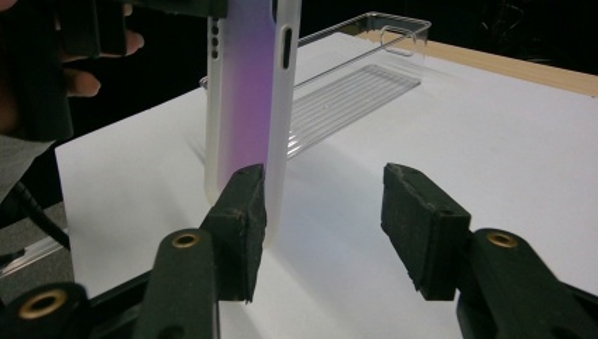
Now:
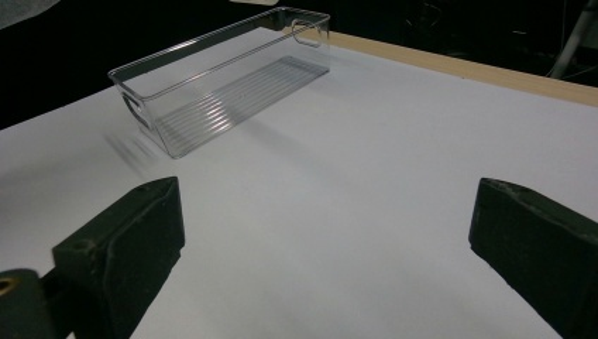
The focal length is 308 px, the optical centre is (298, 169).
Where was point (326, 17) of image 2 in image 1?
[426, 25]
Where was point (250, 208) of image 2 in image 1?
[344, 236]
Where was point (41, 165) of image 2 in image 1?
[130, 168]
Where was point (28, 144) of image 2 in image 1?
[119, 145]
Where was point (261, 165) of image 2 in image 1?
[353, 187]
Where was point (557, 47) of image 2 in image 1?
out of view
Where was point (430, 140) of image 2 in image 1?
[557, 173]
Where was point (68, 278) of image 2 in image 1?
on the gripper
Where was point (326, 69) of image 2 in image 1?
[417, 81]
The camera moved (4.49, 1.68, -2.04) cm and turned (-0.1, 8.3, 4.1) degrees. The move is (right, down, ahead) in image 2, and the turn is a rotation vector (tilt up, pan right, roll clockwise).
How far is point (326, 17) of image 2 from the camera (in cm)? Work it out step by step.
Match in image 1: (426, 25)
Lens distortion: small
Corrected for the turn = (426, 25) rotated by (0.1, -8.3, -4.1) degrees = (366, 24)
Disparity in x = 366 − 326 = 40 px
Pixels from centre = 366 − 298 = 68 px
Depth = (focal length × move right − pixels from centre × move ahead) / disparity = (308 × 4.49 − 68 × (-2.04)) / 40 = (1382.92 − (-138.72)) / 40 = 1521.64 / 40 = 38.0 cm
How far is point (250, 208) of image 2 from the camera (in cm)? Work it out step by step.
Match in image 1: (344, 236)
Lens distortion: small
Corrected for the turn = (344, 236) rotated by (0.1, -8.3, -4.1) degrees = (304, 233)
Disparity in x = 304 − 250 = 54 px
Pixels from centre = 304 − 298 = 6 px
Depth = (focal length × move right − pixels from centre × move ahead) / disparity = (308 × 4.49 − 6 × (-2.04)) / 54 = (1382.92 − (-12.24)) / 54 = 1395.16 / 54 = 25.8 cm
